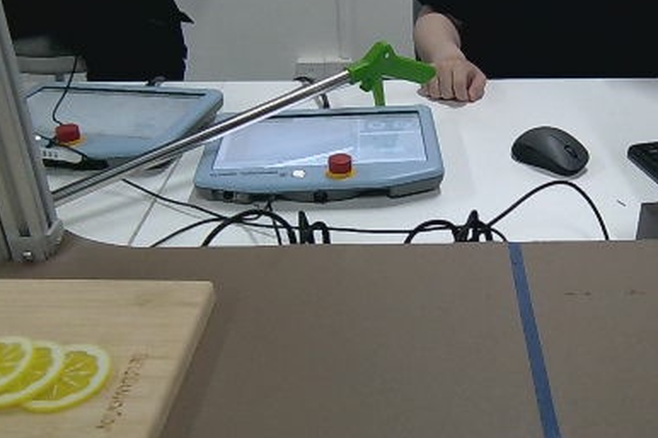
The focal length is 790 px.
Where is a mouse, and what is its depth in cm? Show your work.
Location: (549, 149)
Endpoints: (516, 137), (587, 161)
Span in the image = sqrt((587 - 516)^2 + (161 - 137)^2) = 75 px
Real span: about 9.8 cm
Distance from the camera = focal length * real span / span in the image = 790 * 9.8 / 75 = 103.2 cm
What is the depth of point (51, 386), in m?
0.474
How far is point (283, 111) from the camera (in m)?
1.087
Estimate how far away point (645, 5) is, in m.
1.361
